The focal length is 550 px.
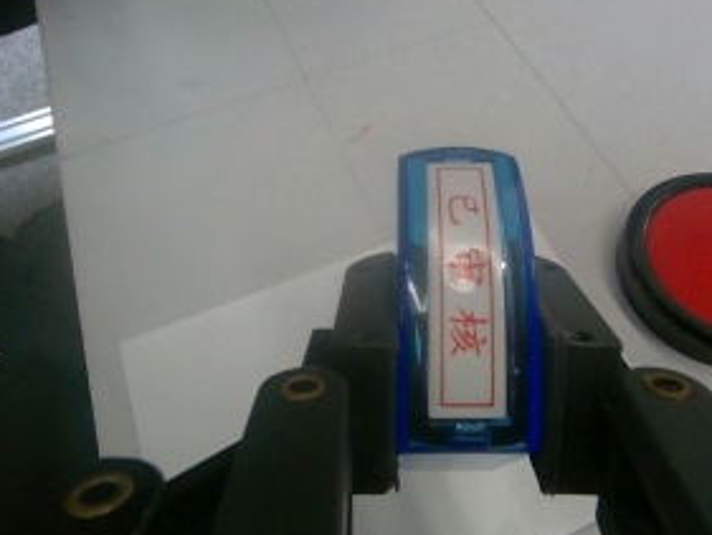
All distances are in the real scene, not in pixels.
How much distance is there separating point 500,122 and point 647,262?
84 millimetres

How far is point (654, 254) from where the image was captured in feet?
0.558

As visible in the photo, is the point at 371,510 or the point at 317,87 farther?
the point at 317,87

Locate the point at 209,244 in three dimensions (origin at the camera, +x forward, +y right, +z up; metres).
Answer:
(0.206, -0.053, 0.008)

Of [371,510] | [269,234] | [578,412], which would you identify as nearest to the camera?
[578,412]

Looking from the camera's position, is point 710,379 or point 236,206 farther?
point 236,206

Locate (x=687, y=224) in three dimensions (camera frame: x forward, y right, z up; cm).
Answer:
(17.5, 11.1, 1.4)

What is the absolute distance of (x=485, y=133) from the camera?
0.716ft

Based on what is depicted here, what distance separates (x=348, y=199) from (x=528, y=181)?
69 mm

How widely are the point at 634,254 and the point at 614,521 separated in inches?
4.81

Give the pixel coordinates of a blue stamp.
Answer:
(464,297)

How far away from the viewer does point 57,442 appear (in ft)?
0.696

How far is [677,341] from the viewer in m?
0.163

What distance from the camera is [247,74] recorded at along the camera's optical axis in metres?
0.248

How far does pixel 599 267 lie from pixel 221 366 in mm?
131

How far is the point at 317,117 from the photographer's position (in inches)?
9.10

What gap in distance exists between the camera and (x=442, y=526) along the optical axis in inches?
5.91

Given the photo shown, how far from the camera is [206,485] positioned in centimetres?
6.6
